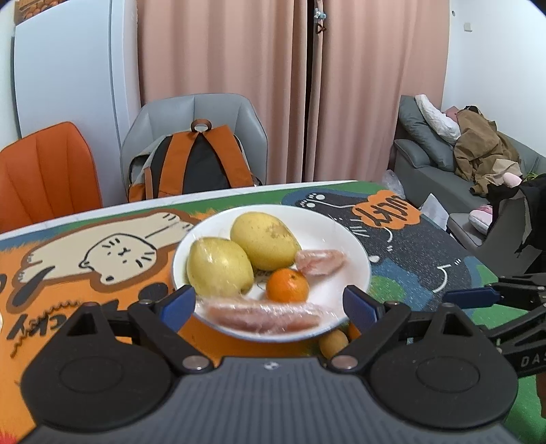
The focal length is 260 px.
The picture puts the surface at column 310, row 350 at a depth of 20.9 cm.
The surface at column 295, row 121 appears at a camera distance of 148.6 cm.
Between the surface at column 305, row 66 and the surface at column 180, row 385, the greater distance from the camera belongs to the surface at column 305, row 66.
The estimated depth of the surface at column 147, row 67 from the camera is 105.6 cm.
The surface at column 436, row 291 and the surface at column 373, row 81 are 174.1 cm apart.
